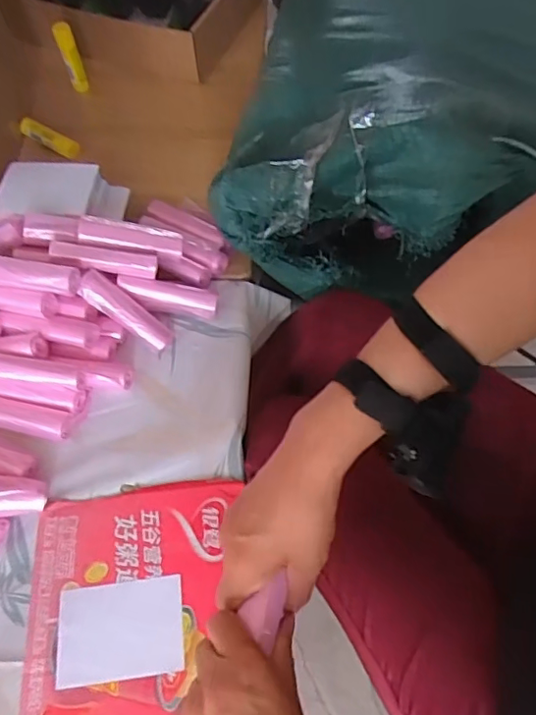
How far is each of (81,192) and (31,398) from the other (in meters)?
0.268

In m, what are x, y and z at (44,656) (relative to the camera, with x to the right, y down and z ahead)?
(-0.196, 0.263, 0.491)

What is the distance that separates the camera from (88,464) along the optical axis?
0.586 metres

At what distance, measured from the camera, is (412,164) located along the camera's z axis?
1.990 feet

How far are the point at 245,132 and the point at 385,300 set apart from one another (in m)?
0.329

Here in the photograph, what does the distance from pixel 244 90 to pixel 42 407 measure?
59.8 cm

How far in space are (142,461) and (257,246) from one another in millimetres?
276

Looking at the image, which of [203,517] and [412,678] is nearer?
[412,678]

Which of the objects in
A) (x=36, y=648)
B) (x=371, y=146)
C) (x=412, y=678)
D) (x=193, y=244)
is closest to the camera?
(x=412, y=678)

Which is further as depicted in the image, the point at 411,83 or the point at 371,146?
the point at 411,83

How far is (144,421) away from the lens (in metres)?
0.602

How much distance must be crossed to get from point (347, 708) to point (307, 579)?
67.5cm

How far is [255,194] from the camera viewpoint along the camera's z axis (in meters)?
0.647

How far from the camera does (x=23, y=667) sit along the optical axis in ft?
1.604

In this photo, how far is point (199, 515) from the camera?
549 mm

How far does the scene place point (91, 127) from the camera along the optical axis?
868mm

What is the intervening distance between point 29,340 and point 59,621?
28.5cm

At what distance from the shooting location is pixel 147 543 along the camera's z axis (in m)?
0.540

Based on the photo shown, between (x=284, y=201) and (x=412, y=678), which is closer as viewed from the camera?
(x=412, y=678)

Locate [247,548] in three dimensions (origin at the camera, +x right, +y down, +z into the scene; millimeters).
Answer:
(-13, 127, 370)

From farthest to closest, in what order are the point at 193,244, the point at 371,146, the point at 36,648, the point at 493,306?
the point at 193,244
the point at 371,146
the point at 36,648
the point at 493,306

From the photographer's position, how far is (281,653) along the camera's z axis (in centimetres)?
37.8

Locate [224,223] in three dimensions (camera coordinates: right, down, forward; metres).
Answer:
(-0.054, -0.166, 0.690)
